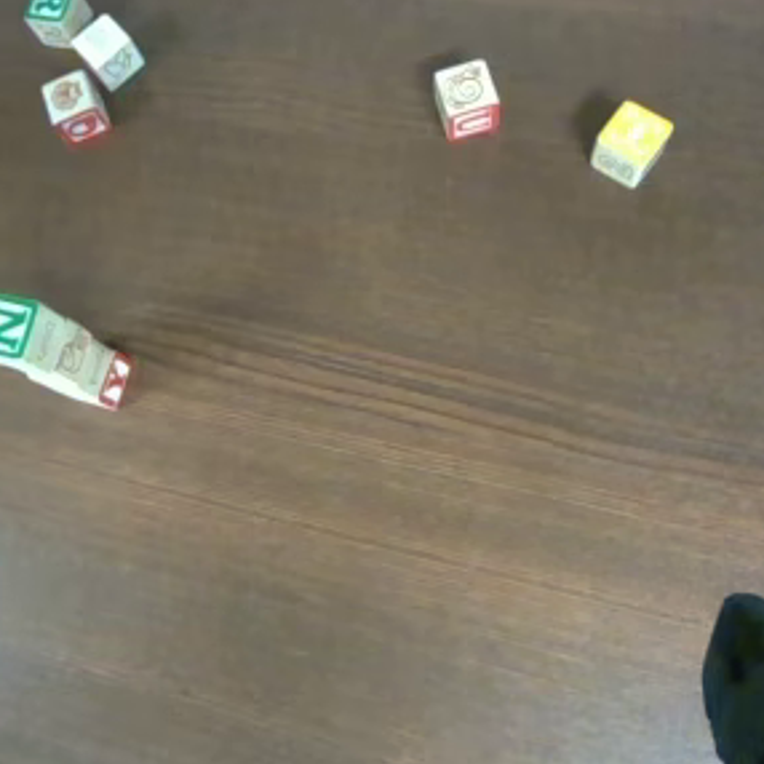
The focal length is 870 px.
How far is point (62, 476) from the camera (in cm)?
50.6
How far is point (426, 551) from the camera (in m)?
0.46
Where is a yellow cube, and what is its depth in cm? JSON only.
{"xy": [637, 132], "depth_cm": 47.2}
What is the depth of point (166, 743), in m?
0.45
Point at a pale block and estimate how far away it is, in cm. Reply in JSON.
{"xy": [102, 44], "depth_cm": 55.4}
